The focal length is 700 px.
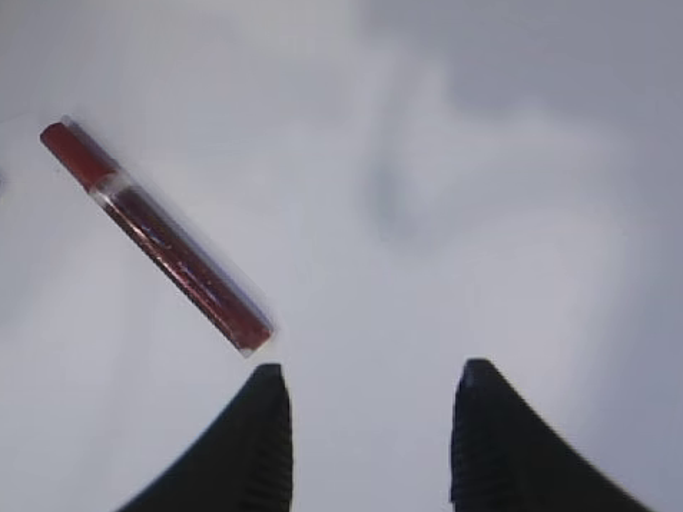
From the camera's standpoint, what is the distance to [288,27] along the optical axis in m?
0.27

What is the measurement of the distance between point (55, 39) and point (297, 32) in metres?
0.11

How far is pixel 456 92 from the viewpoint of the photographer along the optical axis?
0.846ft

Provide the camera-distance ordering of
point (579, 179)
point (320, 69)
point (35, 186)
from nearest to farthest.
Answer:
point (579, 179) < point (320, 69) < point (35, 186)

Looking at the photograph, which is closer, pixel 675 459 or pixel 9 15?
pixel 675 459

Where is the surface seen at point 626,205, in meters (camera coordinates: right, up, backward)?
(0.102, 0.018, -0.247)

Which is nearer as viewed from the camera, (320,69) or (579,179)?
(579,179)

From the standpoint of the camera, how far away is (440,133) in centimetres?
26.3

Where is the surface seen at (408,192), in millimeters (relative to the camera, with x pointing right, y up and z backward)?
(26, 25, -272)

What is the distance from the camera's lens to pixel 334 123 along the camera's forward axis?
0.905 feet

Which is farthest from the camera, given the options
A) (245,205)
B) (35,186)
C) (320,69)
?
(35,186)

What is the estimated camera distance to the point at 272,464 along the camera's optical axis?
0.10m

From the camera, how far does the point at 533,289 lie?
0.867ft

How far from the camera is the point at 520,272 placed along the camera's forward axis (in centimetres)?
26.5

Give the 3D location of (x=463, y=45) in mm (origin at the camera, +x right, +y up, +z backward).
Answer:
(44, 77, -253)

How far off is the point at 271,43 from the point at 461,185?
94mm

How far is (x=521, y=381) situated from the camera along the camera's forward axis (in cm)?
27.4

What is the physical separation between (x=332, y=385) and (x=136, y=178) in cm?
12.4

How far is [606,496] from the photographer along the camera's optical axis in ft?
0.25

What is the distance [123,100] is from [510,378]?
0.651ft

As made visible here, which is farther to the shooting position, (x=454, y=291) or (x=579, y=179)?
(x=454, y=291)

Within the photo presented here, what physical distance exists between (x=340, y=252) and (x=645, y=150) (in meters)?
0.12

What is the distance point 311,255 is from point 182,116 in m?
0.08
